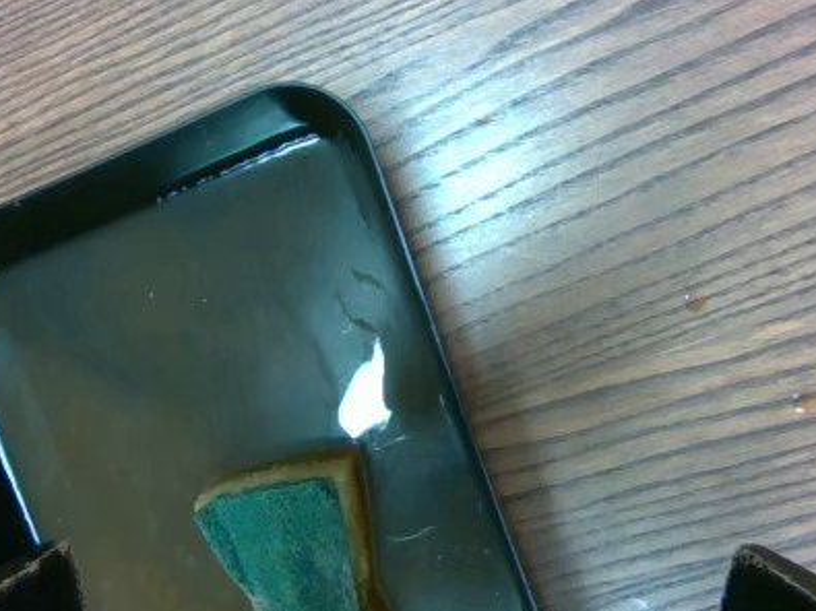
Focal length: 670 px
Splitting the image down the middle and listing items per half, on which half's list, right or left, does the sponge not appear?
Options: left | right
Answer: right
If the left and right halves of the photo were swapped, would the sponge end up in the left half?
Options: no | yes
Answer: no
